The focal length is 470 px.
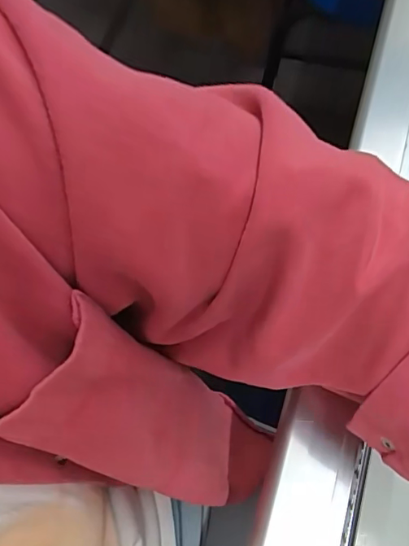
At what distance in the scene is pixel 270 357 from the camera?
21.2cm

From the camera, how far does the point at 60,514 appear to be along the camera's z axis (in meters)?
0.204

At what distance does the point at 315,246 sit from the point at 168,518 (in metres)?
0.265

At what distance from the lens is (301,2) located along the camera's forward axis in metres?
1.090

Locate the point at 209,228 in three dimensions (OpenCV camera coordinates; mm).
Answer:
(3, -11, 171)

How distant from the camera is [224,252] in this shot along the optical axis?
0.179 meters

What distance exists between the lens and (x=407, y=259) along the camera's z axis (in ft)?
0.569

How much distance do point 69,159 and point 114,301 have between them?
51mm

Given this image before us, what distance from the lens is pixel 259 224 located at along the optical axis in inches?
6.93

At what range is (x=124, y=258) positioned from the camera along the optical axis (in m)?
0.166

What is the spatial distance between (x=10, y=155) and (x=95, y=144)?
0.074 ft

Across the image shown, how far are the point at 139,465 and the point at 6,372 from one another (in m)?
0.093

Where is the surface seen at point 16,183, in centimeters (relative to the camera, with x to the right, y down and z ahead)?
(-5.0, -2.0, 15.7)

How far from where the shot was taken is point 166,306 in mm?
189

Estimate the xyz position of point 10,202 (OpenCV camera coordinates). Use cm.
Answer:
(-5.2, -1.5, 15.7)

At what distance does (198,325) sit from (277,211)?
0.201ft

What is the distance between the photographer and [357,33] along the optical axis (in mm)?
1046
